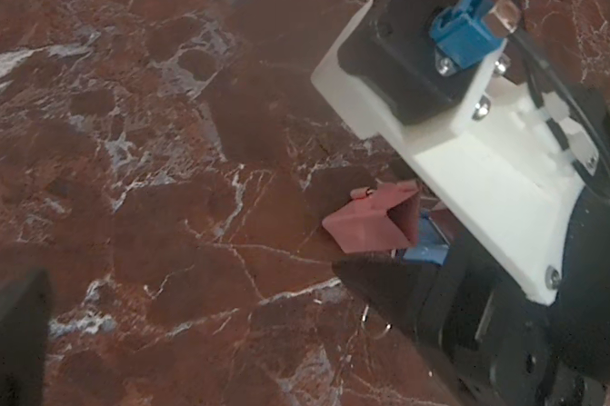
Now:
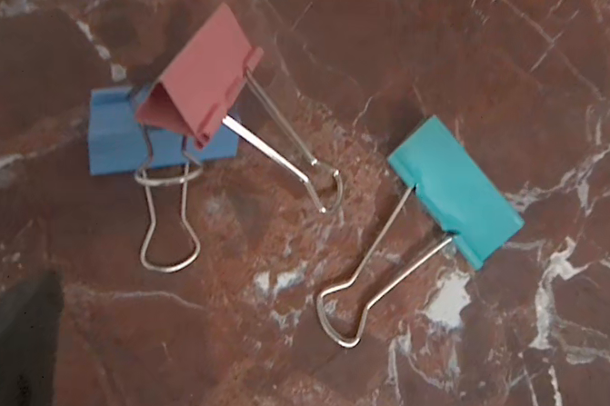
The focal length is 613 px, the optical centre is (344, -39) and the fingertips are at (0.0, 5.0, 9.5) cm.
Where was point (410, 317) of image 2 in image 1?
out of view
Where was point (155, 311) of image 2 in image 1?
out of view
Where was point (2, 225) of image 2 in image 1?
[338, 331]
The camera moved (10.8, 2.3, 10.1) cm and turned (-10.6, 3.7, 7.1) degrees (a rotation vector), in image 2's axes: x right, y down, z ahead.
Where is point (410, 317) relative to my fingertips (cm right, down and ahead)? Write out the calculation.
In image 1: out of view, so can't triangulate
Depth ≈ 22.5 cm
Right of the camera ≈ 2.4 cm
Down from the camera ≈ 12.2 cm
Offset = (right, down, depth) − fingertips = (2.4, 12.2, 22.5) − (0.0, 5.0, 9.5) = (2.4, 7.2, 13.0) cm
Would the fingertips close on that exact spot? no
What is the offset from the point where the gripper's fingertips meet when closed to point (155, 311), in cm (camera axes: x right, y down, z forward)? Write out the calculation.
In image 1: out of view, so can't triangulate
Depth ≈ 20.4 cm
Right of the camera ≈ -6.3 cm
Down from the camera ≈ 10.9 cm
Offset = (right, down, depth) − fingertips = (-6.3, 10.9, 20.4) − (0.0, 5.0, 9.5) = (-6.3, 5.9, 10.9) cm
Would the fingertips close on that exact spot? no
